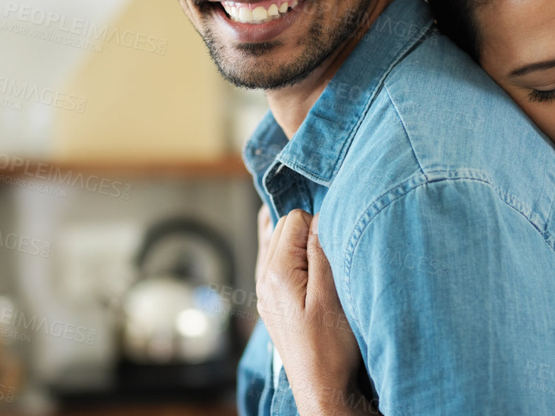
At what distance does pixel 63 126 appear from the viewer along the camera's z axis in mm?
2374

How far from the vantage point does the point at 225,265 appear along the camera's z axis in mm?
2413

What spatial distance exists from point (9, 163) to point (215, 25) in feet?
5.43

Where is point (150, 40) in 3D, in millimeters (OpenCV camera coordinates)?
(-290, -384, 2317)

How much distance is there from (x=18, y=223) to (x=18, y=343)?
0.30 metres

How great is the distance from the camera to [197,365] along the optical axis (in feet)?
7.53

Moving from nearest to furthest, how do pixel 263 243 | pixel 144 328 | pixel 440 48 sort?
pixel 440 48 → pixel 263 243 → pixel 144 328

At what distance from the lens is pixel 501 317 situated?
0.57 meters

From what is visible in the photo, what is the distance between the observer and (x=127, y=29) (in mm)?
2314

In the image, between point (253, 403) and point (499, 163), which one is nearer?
point (499, 163)

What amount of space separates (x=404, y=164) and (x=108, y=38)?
1817 mm

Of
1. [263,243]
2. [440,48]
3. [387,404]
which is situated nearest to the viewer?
[387,404]

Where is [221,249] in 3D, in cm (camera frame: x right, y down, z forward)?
(-13, 10, 242)

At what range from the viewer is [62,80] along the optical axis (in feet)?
7.96

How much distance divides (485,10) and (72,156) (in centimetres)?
169

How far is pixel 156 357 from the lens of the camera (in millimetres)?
2313

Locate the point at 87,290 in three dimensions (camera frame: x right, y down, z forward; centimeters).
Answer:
(-47, 20, 250)

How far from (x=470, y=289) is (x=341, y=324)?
179 millimetres

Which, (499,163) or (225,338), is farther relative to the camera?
(225,338)

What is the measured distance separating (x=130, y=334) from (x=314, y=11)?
159 cm

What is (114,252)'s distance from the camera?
2.50m

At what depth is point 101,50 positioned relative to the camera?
2350 mm

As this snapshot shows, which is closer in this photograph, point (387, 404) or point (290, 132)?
point (387, 404)
